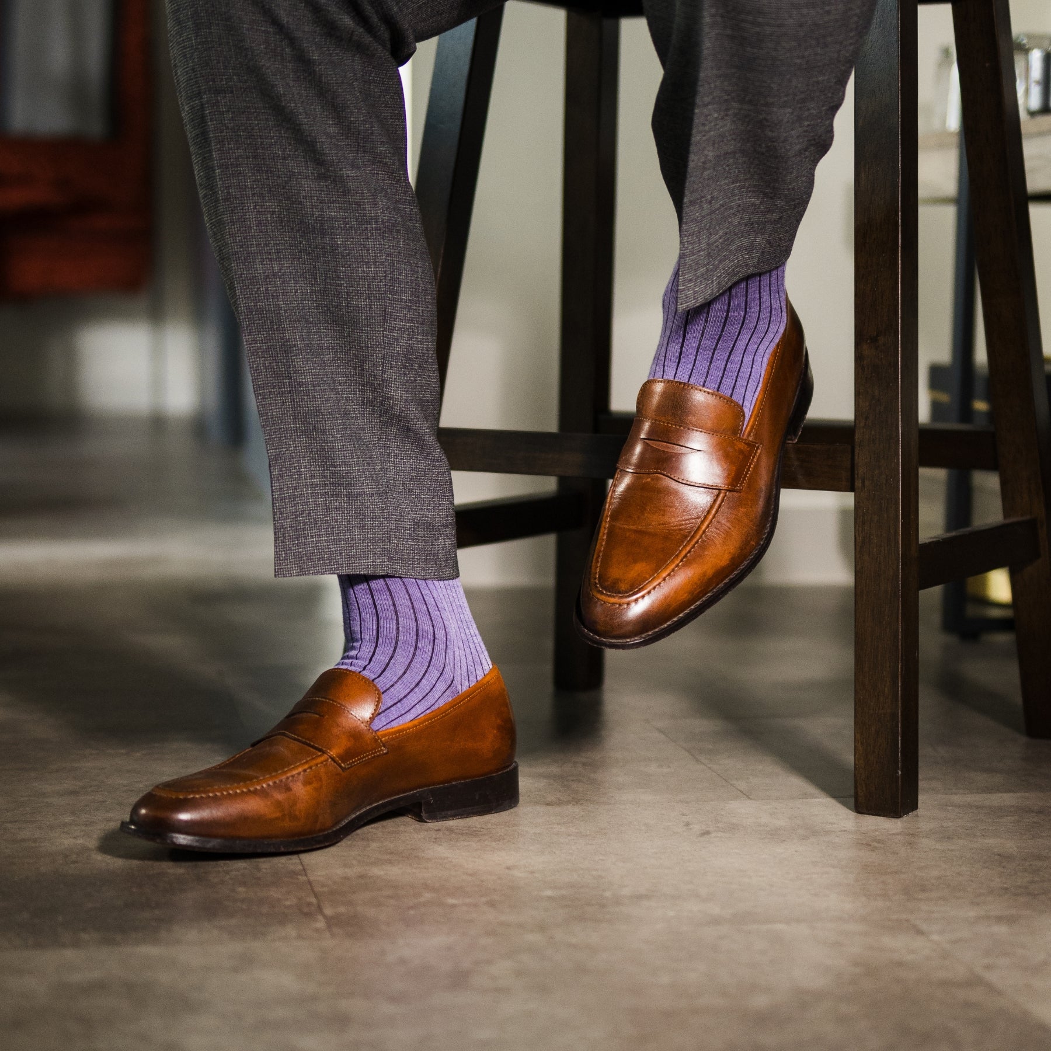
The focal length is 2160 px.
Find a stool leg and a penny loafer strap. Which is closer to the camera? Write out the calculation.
Stool leg: at (587, 305), depth ≈ 205.8 cm
Penny loafer strap: at (688, 454), depth ≈ 144.9 cm
Depths: 144.9 < 205.8
Closer to the camera: penny loafer strap
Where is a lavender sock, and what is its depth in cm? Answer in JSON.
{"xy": [411, 642], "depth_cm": 151.1}
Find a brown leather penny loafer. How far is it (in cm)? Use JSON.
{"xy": [341, 772], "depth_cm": 143.9}
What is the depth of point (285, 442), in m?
1.457
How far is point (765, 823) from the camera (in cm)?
152.0
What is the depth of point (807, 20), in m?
1.402
